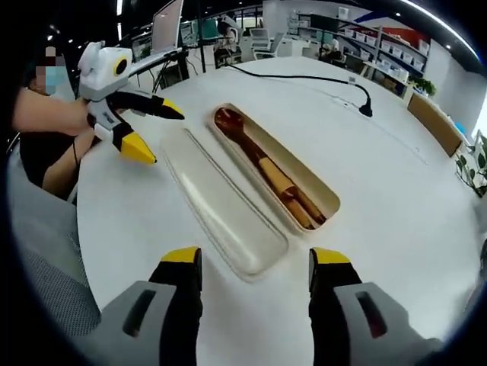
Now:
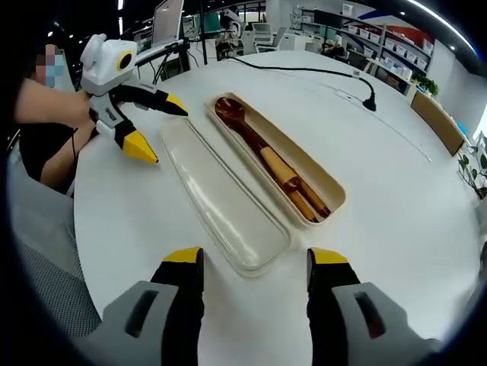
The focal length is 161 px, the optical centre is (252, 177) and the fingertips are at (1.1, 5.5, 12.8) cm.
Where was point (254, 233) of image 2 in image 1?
[253, 239]
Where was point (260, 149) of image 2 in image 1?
[259, 160]
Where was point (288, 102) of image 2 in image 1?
[285, 111]
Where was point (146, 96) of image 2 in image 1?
[143, 102]
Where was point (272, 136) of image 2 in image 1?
[270, 147]
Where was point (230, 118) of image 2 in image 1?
[229, 129]
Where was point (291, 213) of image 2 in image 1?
[288, 220]
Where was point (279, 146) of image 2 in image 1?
[277, 157]
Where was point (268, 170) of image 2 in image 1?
[266, 180]
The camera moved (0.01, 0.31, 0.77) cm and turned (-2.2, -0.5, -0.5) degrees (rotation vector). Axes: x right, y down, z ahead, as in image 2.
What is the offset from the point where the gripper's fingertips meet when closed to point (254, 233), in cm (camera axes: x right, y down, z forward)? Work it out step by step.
In image 1: (253, 239)
Lens distortion: small
Corrected for the turn = (253, 239) rotated by (2.2, 0.5, 0.5) degrees = (254, 232)
Shift in y = 232 - 233 = -1 px, too small to triangulate
Depth by eye ≈ 13.4 cm
Right of the camera ≈ 0.2 cm
Down from the camera ≈ 4.9 cm
Offset = (right, down, depth) - fingertips = (0.2, 4.9, 13.4) - (1.1, 5.5, 12.8) = (-0.9, -0.6, 0.6) cm
Would the fingertips close on that exact spot? maybe
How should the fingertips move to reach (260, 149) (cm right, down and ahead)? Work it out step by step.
In image 1: (259, 160)
Lens distortion: small
Corrected for the turn = (259, 160) rotated by (2.2, 0.5, 0.5) degrees = (261, 154)
Shift in y = 154 - 149 = 5 px, too small to triangulate
Depth by eye ≈ 16.7 cm
Right of the camera = (x - centre x) × depth / focal length = (260 - 252) × 16.7 / 161 = 0.8 cm
Down from the camera = (y - centre y) × depth / focal length = (149 - 177) × 16.7 / 161 = -2.9 cm
Offset = (right, down, depth) - fingertips = (0.8, -2.9, 16.7) - (1.1, 5.5, 12.8) = (-0.3, -8.4, 3.9) cm
Would the fingertips close on that exact spot? no
